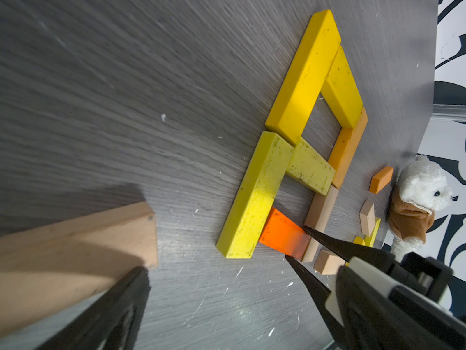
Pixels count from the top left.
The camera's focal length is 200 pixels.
how much sideways and how much vertical for the gripper to target the orange plank @ (349, 137)
Right 0.128 m / up 0.017 m
What's the distance between the gripper's fingertips and the orange block @ (283, 236)?
0.089 m
Find the distance between the orange plank @ (349, 137) and the camera.
0.222 m
